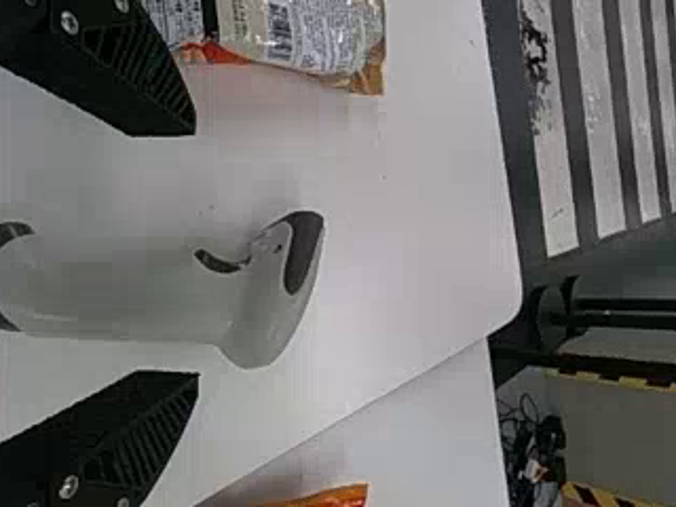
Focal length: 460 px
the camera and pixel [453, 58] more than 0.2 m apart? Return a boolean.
true
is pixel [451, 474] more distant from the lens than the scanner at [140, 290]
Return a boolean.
true
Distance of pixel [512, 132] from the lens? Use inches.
Roughly 82.0 in from the viewpoint.
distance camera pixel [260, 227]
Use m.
I'd say 0.320 m.
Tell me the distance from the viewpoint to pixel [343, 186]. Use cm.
I'd estimate 37.1 cm.
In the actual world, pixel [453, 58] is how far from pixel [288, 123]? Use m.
roughly 0.242 m
